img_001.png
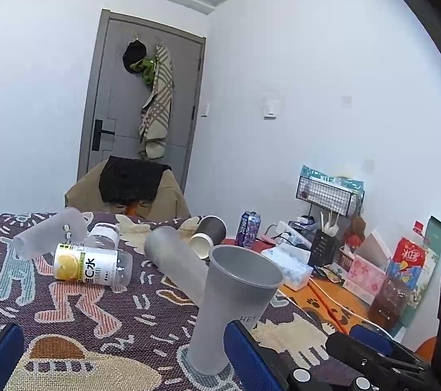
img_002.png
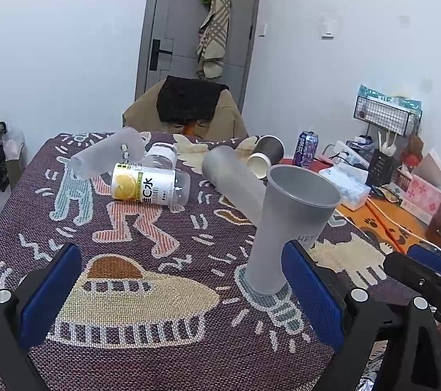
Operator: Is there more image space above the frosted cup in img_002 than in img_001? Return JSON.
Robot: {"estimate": "no"}
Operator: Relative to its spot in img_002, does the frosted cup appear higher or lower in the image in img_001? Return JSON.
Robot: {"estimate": "lower"}
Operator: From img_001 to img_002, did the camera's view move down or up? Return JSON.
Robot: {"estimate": "down"}
